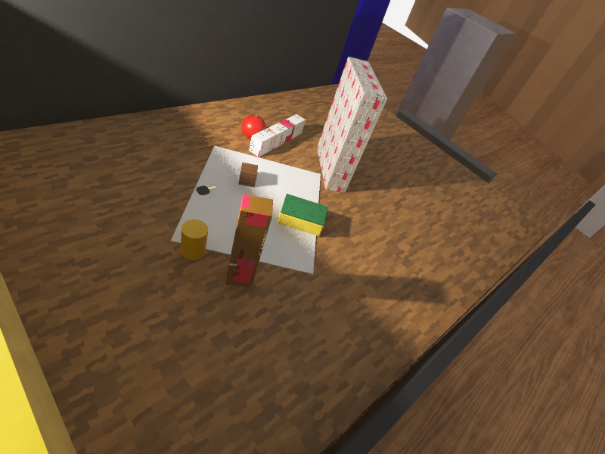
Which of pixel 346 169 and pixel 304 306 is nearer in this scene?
pixel 304 306

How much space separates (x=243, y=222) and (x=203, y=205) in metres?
0.274

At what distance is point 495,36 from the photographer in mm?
2400

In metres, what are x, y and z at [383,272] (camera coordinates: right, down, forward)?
(0.182, 0.101, 0.842)

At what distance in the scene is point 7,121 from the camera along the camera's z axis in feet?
2.994

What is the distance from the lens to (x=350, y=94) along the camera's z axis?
2.916 ft

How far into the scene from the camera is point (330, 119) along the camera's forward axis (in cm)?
102.6

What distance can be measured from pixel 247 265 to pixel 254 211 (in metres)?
0.130

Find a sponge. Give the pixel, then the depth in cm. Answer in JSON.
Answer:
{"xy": [302, 215], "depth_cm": 83.8}

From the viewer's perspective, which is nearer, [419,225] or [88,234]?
[88,234]

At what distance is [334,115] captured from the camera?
991 millimetres

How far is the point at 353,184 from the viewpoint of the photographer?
3.433ft

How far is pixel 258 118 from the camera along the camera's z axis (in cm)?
103.3

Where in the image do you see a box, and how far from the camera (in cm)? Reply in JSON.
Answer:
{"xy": [349, 123], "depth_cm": 87.2}

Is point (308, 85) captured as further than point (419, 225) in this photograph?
Yes

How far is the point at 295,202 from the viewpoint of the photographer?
33.91 inches

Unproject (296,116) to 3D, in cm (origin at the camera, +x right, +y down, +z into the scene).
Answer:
(-1.9, -32.9, 112.2)

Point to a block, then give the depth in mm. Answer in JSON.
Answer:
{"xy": [248, 175], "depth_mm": 895}

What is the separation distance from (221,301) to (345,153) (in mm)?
467

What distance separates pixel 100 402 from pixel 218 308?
222 millimetres
